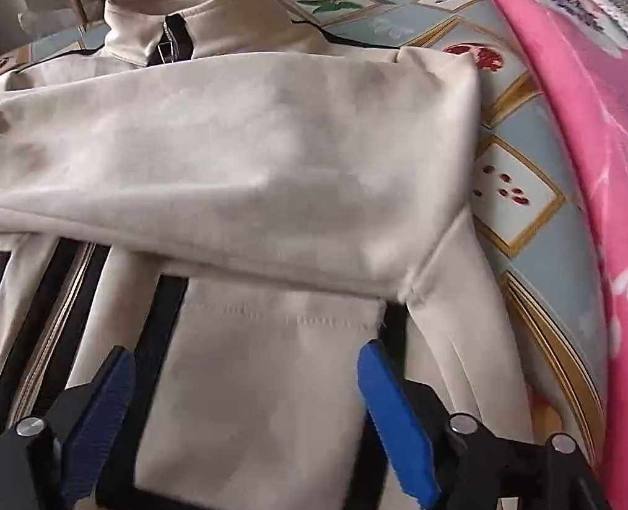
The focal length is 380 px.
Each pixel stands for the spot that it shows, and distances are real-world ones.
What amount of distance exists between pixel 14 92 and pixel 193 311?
0.33 m

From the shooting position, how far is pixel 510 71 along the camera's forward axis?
272 millimetres

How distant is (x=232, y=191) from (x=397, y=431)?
0.489ft

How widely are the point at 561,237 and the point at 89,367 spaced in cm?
26.5

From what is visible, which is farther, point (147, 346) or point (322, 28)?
point (322, 28)

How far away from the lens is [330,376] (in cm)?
15.6

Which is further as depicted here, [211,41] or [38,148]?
[211,41]

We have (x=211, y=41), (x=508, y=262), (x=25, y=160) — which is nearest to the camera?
(x=508, y=262)

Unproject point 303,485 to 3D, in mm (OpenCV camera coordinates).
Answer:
(-1, 90, 130)

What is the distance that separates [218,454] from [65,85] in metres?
0.32

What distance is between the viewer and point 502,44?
29.7 cm

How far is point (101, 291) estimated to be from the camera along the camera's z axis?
0.17m

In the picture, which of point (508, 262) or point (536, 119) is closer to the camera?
point (508, 262)

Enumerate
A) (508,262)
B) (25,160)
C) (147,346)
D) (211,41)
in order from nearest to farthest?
(147,346) → (508,262) → (25,160) → (211,41)

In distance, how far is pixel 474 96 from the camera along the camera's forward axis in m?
0.24

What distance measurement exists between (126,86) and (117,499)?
0.948 ft

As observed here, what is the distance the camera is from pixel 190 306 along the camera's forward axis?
0.17 metres

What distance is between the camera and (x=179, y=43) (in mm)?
289

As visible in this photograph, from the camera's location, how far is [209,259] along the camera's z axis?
18.5 cm

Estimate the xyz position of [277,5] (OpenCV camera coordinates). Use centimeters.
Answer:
(-2.2, -21.9, 28.4)

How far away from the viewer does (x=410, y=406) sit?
86mm

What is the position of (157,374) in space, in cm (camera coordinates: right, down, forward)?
(-6.8, 5.4, 15.2)

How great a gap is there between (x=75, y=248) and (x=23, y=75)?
11.03 inches
